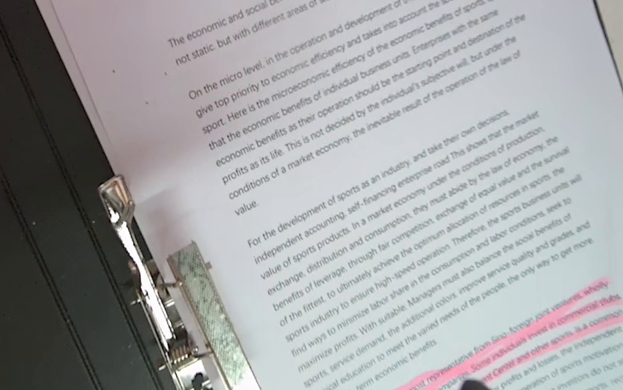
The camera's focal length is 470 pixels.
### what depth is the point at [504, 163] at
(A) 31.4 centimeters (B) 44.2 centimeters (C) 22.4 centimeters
C

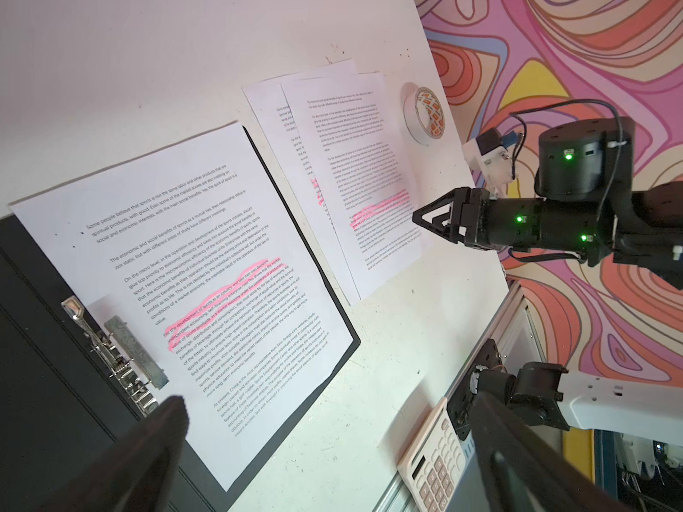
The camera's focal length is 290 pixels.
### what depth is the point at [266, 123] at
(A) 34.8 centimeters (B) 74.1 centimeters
A

